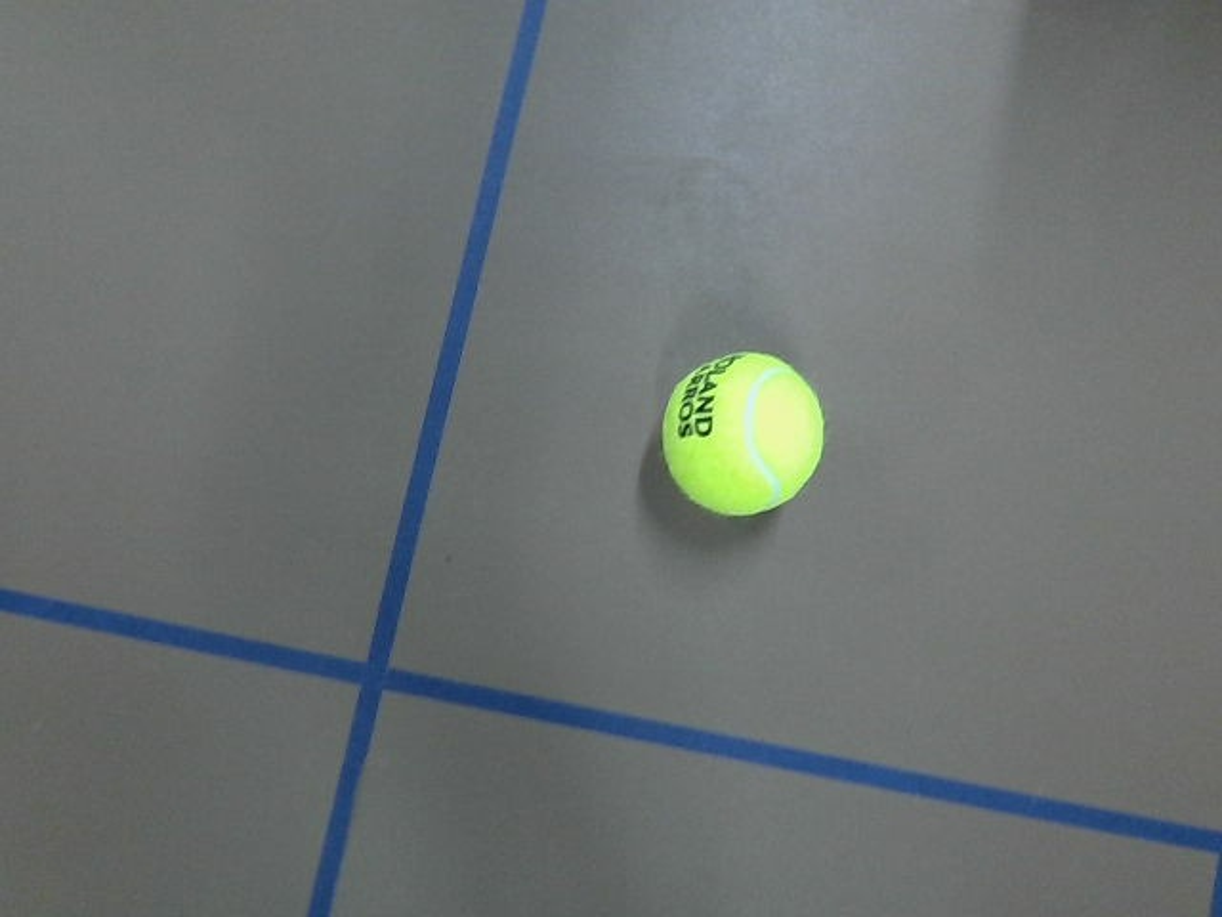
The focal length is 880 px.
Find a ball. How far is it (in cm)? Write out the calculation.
Position in the image: (745, 419)
Opposite edges: (684, 491), (799, 377)
Apparent size = √((799 − 684)² + (491 − 377)²) = 162 px
Real size ≈ 6.5 cm
Depth = focal length × real size ÷ apparent size = 880 × 6.5 ÷ 162 = 35.3 cm
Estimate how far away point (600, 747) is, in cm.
39.6
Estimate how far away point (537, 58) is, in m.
0.414
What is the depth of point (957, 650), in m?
0.402
